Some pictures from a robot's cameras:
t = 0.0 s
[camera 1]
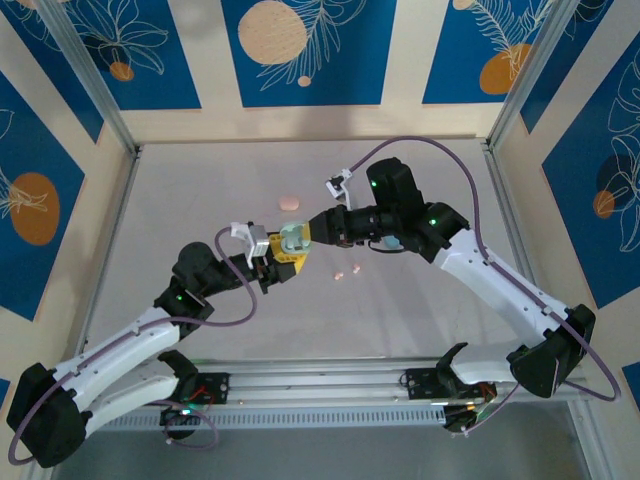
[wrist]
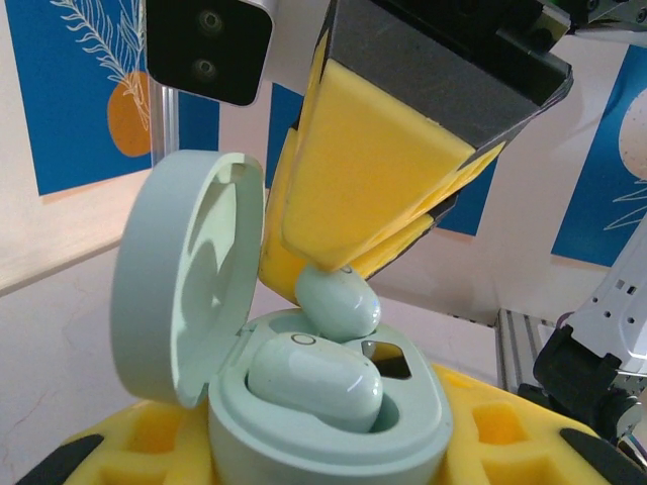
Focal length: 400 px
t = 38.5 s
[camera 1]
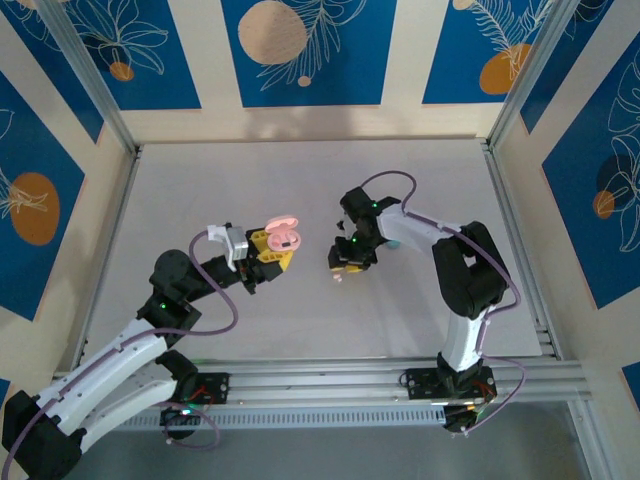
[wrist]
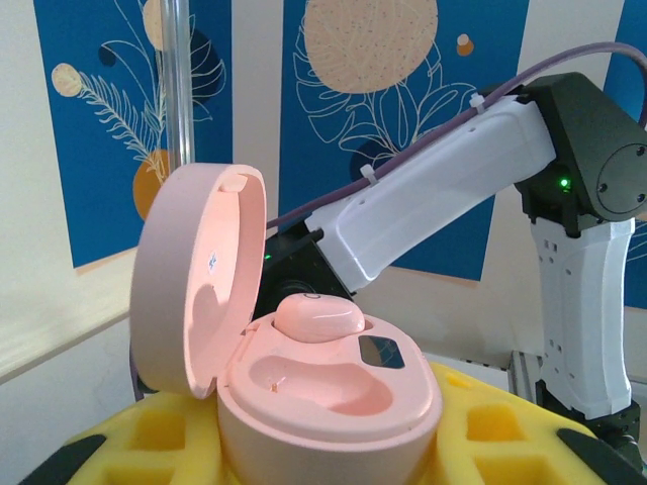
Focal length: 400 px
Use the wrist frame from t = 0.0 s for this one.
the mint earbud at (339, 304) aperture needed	2.0 cm.
